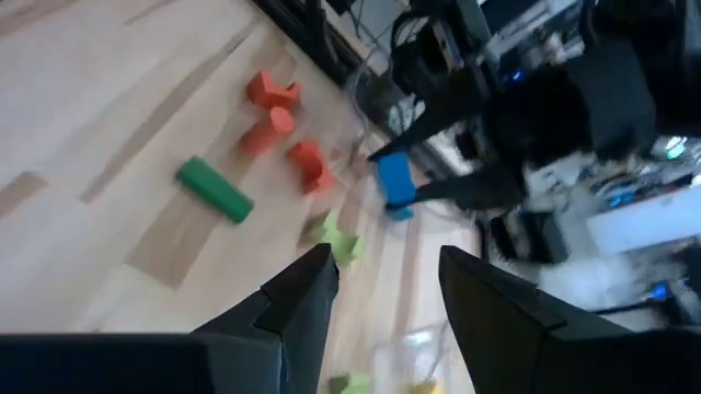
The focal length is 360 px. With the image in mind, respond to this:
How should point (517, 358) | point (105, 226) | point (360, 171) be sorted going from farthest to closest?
point (360, 171), point (105, 226), point (517, 358)

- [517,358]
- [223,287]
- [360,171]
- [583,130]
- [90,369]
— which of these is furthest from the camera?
[360,171]

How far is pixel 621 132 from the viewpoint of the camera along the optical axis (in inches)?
6.99

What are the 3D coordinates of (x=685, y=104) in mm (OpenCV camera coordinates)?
(183, -53, 194)

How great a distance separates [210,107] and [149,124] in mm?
73

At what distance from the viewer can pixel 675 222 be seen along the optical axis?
427.5 centimetres

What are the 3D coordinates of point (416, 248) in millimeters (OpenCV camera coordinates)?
(98, 80, 571)

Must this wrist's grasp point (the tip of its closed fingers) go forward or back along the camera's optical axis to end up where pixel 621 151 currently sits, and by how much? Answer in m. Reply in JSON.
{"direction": "forward", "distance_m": 0.073}

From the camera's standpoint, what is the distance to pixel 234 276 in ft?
1.082

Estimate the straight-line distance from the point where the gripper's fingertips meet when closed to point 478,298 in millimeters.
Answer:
34

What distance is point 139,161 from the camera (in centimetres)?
30.5

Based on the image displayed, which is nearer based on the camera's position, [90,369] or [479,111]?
[90,369]

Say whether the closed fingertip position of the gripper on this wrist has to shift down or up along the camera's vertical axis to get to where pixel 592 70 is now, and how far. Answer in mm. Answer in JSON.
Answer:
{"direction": "up", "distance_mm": 84}

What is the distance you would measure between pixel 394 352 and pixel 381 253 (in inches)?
5.17

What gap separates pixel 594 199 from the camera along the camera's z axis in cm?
503.0

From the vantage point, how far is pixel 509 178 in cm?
21.5

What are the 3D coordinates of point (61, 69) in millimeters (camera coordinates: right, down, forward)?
(-241, -107, 286)

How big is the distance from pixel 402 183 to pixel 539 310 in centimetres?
14.1

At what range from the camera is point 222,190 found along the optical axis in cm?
33.8

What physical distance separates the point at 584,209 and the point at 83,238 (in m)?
5.953

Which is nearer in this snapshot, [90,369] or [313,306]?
[90,369]

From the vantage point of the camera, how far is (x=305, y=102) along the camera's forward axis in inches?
19.81

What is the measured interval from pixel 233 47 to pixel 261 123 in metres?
0.143

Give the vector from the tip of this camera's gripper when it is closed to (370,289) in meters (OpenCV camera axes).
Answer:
(0.008, 0.098, 0.348)

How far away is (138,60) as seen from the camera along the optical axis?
0.340 meters

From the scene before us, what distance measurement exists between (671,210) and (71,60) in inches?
229.57

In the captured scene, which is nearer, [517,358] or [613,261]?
[517,358]
